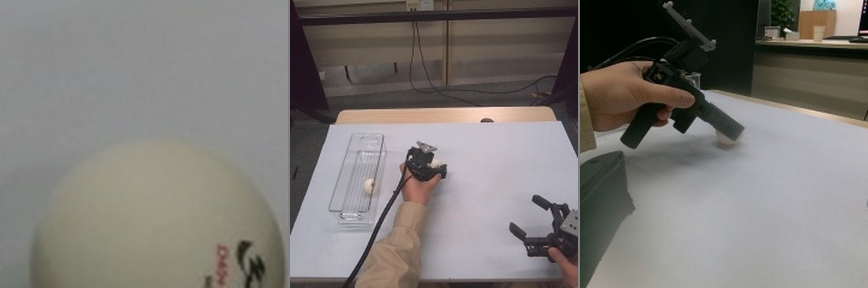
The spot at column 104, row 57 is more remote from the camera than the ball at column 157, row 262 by 6.7 centimetres.
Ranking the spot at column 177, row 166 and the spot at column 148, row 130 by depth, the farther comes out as the spot at column 148, row 130.
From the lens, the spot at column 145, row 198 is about 8.8 centimetres away.
